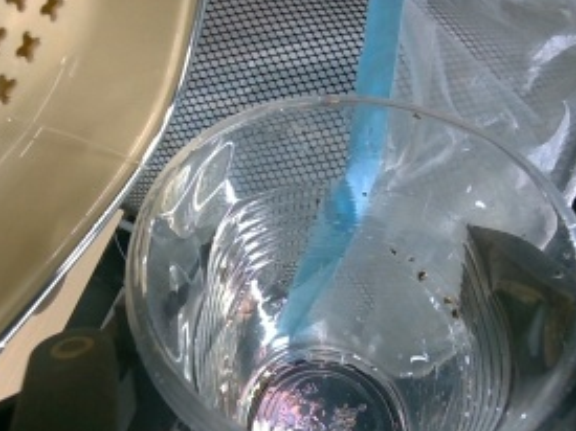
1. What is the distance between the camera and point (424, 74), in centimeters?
17.9 cm
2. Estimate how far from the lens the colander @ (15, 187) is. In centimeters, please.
11.0 cm
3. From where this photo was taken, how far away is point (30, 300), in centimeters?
10.1 cm
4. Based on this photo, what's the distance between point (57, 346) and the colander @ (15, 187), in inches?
2.3 in
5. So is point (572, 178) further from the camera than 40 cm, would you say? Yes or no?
No
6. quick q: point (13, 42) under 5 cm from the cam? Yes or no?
No
